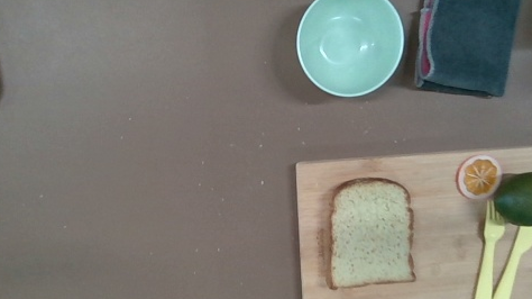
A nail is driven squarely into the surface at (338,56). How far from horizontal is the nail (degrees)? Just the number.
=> 86
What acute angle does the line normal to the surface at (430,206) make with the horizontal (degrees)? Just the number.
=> 89
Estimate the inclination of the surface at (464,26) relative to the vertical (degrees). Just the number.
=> 86
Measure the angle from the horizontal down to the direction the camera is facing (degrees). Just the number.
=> 81
